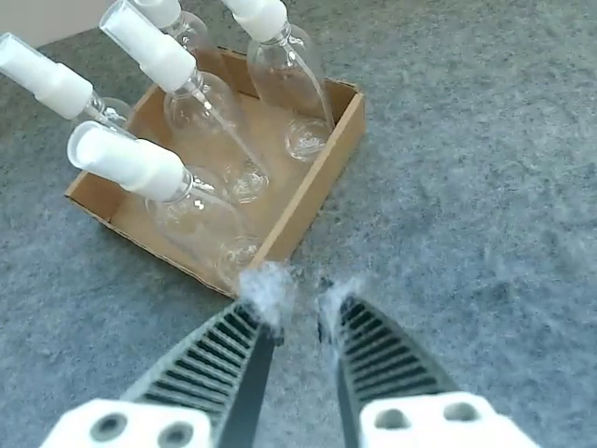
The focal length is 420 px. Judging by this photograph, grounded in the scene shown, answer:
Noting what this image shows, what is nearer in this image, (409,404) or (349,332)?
(409,404)

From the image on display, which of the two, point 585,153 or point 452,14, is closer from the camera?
point 585,153

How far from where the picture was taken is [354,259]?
0.867 ft

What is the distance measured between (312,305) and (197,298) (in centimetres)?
7.9

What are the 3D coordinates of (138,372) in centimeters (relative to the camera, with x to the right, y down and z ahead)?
(-10.1, 9.5, 26.8)

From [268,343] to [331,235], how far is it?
0.166 metres

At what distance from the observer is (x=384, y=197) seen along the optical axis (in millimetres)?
278

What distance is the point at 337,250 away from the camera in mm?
269

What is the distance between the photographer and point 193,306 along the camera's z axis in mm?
278

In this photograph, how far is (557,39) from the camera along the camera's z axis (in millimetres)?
301

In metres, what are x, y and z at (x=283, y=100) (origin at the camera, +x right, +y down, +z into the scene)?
(-0.010, -0.077, 0.265)

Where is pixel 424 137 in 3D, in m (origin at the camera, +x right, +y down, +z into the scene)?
(0.087, -0.059, 0.291)

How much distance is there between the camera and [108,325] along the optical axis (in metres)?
0.288

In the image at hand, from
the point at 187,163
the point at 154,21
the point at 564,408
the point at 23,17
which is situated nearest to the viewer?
the point at 564,408

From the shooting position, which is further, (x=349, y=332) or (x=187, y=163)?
(x=187, y=163)

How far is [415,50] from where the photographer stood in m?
0.326

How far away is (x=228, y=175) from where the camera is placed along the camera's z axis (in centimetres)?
31.2

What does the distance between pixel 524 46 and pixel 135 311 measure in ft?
1.091

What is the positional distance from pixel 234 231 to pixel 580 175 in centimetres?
21.2

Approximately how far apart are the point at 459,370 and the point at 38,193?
0.348m

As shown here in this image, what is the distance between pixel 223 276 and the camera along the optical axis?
25.0 cm

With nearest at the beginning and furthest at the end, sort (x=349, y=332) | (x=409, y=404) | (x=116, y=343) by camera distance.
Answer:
(x=409, y=404), (x=349, y=332), (x=116, y=343)

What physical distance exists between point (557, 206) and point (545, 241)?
0.024m
